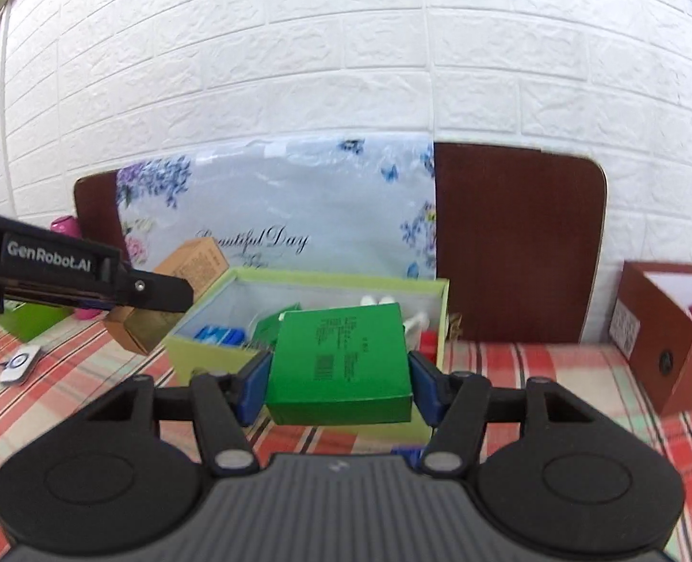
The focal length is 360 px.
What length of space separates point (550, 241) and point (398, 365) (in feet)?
1.084

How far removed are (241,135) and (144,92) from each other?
0.654ft

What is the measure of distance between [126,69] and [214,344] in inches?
18.57

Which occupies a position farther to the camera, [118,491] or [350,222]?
[350,222]

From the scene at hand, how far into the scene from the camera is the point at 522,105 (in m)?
0.331

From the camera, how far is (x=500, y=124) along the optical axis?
0.347 metres

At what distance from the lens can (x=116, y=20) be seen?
378 mm

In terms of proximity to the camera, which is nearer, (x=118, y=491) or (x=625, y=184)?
(x=118, y=491)

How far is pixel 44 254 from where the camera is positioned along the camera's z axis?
8.2cm

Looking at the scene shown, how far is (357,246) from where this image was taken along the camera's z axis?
41.9cm

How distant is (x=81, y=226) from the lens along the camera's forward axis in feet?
1.772

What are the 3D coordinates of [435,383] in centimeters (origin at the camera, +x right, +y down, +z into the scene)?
(2.7, 3.1, 10.3)

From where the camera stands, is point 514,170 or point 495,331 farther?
point 495,331

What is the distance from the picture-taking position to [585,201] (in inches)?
13.10

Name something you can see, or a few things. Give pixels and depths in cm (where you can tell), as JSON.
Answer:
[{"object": "brown open box", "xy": [662, 344]}, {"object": "flat green box", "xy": [341, 358], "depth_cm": 13.0}, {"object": "bin", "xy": [337, 279], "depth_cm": 41.7}]

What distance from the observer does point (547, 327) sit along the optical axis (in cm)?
39.9

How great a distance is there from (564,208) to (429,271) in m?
0.179

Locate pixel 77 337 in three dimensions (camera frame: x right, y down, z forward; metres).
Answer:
(-0.447, 0.099, 0.465)
